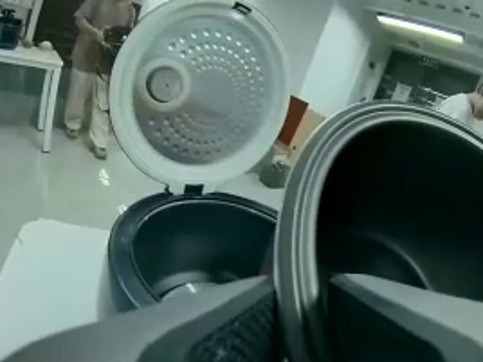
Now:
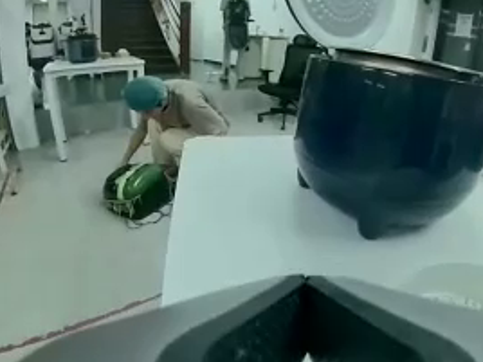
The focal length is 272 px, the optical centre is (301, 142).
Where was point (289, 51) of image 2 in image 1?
hidden
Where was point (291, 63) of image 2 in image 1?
hidden
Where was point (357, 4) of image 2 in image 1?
[228, 125]
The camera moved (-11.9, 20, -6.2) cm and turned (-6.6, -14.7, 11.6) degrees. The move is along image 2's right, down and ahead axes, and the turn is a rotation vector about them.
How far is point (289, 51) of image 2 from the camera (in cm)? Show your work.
Same point in image 1: hidden, so can't triangulate
Depth by eye ≈ 332.9 cm
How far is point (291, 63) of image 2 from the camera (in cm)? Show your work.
Same point in image 1: hidden, so can't triangulate
Depth by eye ≈ 329.9 cm
